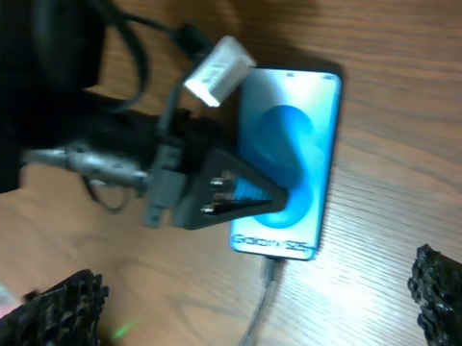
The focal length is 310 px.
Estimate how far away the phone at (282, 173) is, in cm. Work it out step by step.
Physical span ≈ 15.6 cm
Edges: (274, 255), (293, 69)
Apparent span = √((293 − 274)² + (255 − 69)²) = 187 px
Depth = focal length × physical span ÷ apparent span = 310 × 15.6 ÷ 187 = 25.9 cm
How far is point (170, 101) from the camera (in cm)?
19.9
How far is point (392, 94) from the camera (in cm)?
21.6
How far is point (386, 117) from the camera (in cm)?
22.1
